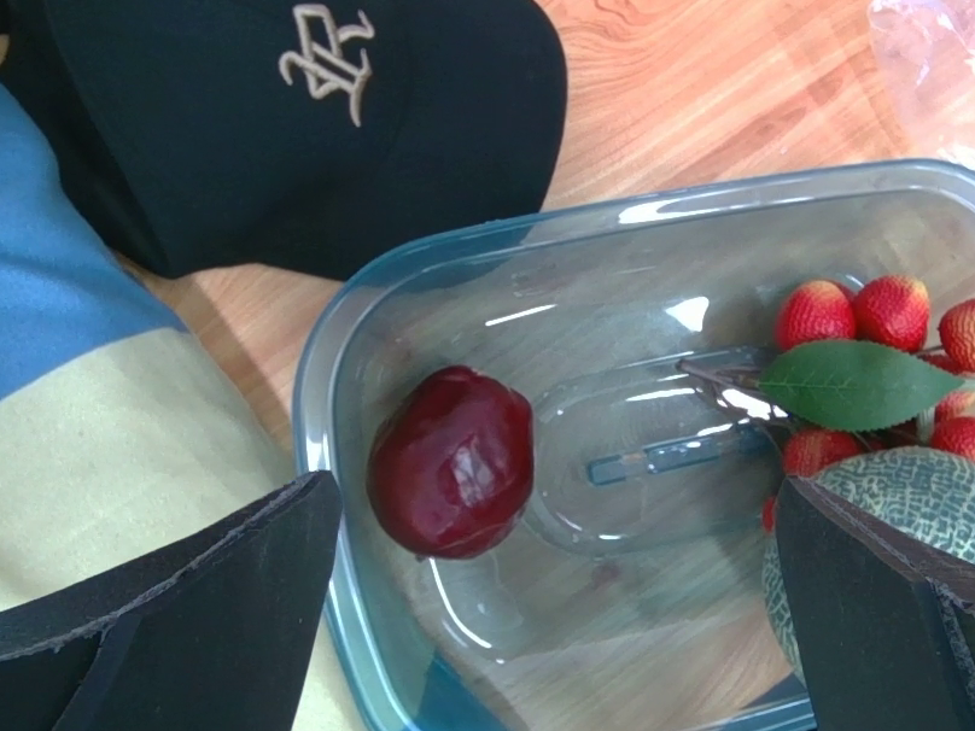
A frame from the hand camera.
Prompt: if the hand moves 40 cm straight ahead, does it still fall short of the black cap at <286, 104>
[A] Yes
[B] No
Response: [B]

Prompt: Work out how far the gripper fingertips are from the dark red fruit at <453, 461>.
[A] 19.6 cm
[B] 9.7 cm
[C] 13.7 cm
Response: [A]

Prompt: Could you work out how far sideways the hand needs to shift to line up with the black cap at <286, 104>?
[A] 11.0 cm to the right
[B] 11.0 cm to the left
Response: [B]

